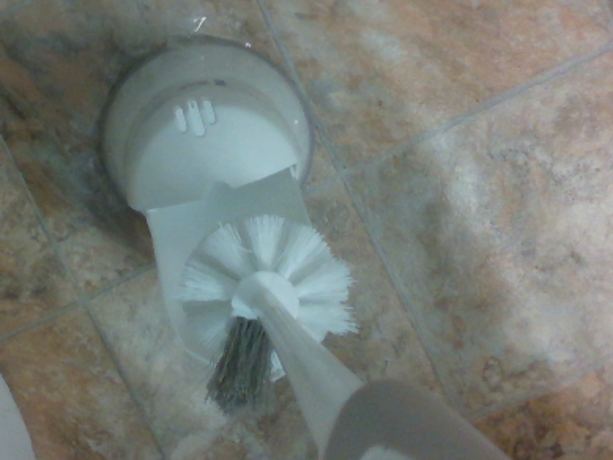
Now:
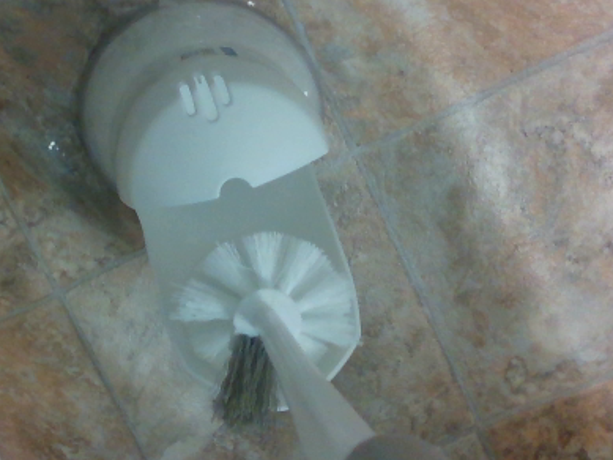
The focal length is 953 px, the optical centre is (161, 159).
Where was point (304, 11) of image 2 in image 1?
[294, 51]
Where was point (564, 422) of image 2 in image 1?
[539, 418]
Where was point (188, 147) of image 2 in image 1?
[183, 158]
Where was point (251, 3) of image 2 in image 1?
[248, 45]
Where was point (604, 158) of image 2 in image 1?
[564, 177]
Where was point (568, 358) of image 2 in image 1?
[539, 358]
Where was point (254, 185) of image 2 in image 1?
[234, 186]
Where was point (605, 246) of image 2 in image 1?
[569, 256]
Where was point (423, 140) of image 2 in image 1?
[401, 163]
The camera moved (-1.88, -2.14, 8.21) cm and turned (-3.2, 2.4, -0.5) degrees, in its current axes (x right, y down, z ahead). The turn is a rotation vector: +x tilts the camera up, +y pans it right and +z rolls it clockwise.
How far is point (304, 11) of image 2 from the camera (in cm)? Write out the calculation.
In image 1: (294, 51)
Lens distortion: small
Without the rotation = (294, 51) rotated by (3.2, -2.4, 0.5) degrees = (256, -2)
Disparity in x = 256 - 304 = -48 px
Pixels from centre = 256 - 161 = 95 px
Depth = (focal length · move right - pixels from centre · move ahead) / disparity = (953 · (-1.88) - 95 · 8.21) / (-48) = (-1791.64 - 779.95) / (-48) = -2571.59 / (-48) = 53.6 cm
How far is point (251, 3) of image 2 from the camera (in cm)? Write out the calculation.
In image 1: (248, 45)
Lens distortion: small
Without the rotation = (248, 45) rotated by (3.2, -2.4, 0.5) degrees = (210, -8)
Disparity in x = 210 - 251 = -41 px
Pixels from centre = 210 - 161 = 49 px
Depth = (focal length · move right - pixels from centre · move ahead) / disparity = (953 · (-1.88) - 49 · 8.21) / (-41) = (-1791.64 - 402.29) / (-41) = -2193.93 / (-41) = 53.5 cm
